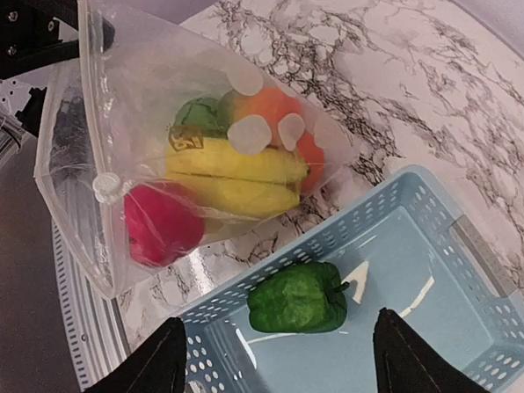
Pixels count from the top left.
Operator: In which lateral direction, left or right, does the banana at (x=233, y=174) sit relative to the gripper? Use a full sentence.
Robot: The side of the gripper that the banana at (x=233, y=174) is on is the left.
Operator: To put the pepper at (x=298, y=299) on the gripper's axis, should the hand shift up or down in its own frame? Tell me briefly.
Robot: Shift down.
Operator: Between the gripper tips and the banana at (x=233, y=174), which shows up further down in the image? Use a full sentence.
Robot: The gripper tips are further down in the image.
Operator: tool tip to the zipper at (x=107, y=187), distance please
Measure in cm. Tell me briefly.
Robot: The zipper at (x=107, y=187) lies roughly 10.9 cm from the fingertips.
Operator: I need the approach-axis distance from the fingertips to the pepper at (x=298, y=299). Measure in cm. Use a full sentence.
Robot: The forward offset of the pepper at (x=298, y=299) from the gripper's fingertips along the gripper's axis is 11.2 cm.
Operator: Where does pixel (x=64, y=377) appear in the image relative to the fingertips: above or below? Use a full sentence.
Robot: In the image, pixel (x=64, y=377) is below the fingertips.
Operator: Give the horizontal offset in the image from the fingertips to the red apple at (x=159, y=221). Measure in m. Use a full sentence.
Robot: Laterally, the red apple at (x=159, y=221) lies away from the gripper tips by 0.085 m to the left.
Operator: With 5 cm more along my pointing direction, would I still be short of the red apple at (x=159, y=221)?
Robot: Yes.
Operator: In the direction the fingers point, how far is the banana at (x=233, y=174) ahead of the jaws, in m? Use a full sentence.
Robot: Along the gripper's pointing direction, the banana at (x=233, y=174) lies ahead of the fingertips by 0.142 m.
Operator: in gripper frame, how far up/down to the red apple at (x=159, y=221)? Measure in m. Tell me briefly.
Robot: The gripper should go 0.033 m down.
